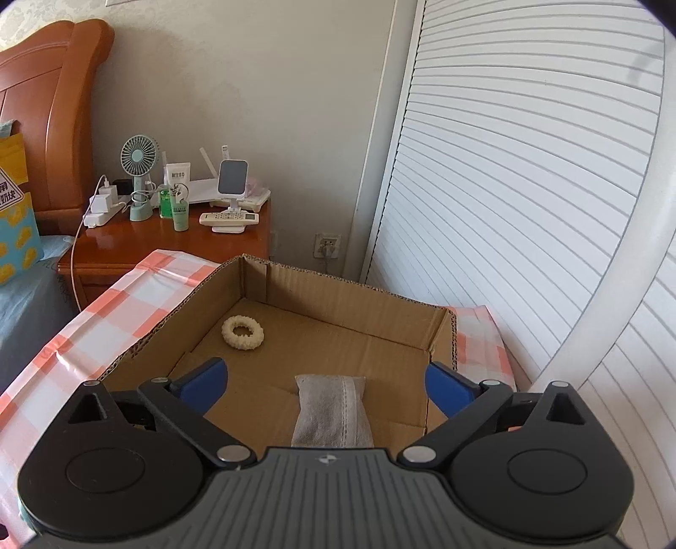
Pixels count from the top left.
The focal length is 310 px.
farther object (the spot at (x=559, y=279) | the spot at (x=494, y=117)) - The spot at (x=494, y=117)
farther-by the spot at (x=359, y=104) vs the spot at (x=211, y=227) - 110 millimetres
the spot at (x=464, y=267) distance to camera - 529 millimetres
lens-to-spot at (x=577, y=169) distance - 268 millimetres
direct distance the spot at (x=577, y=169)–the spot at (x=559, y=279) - 141 millimetres
